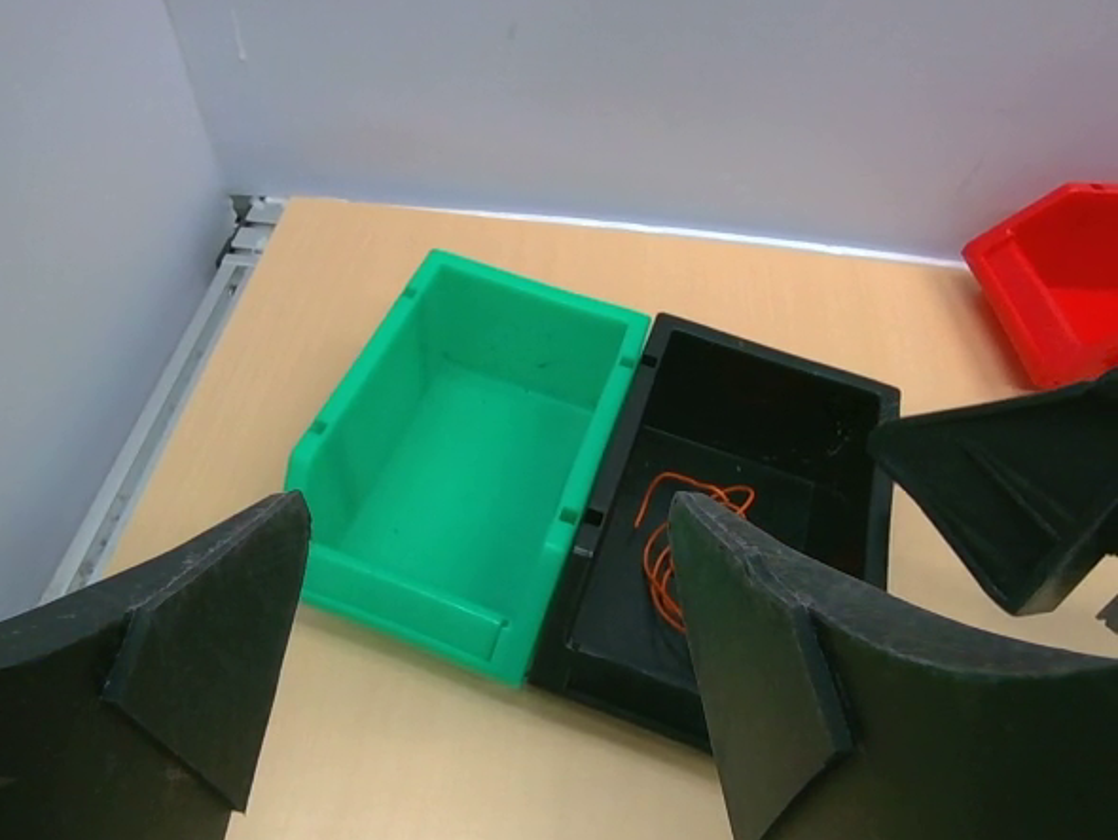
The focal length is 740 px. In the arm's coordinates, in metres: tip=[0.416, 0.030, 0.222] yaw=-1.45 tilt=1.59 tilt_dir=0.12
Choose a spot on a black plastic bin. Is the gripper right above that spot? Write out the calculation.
Black plastic bin: pixel (724, 410)
Where the gripper would land: (489, 786)
Error right in the picture ≈ 0.117 m
Error up in the picture ≈ 0.169 m
Picture right, in the arm's axes = (cos(yaw), sin(yaw)) = (cos(-1.45), sin(-1.45)) = (0.121, -0.993)
Picture up, in the arm's axes = (-sin(yaw), cos(yaw)) = (0.993, 0.121)
Move = error right × picture right + error up × picture up = 0.117 × (0.121, -0.993) + 0.169 × (0.993, 0.121) = (0.182, -0.096) m
New position = tip + move = (0.416, 0.030) + (0.182, -0.096) = (0.598, -0.066) m
Length of the move = √(0.182² + (-0.096)²) = 0.206 m
Lined up (within 0.02 m)? 0.206 ≥ 0.02, so no
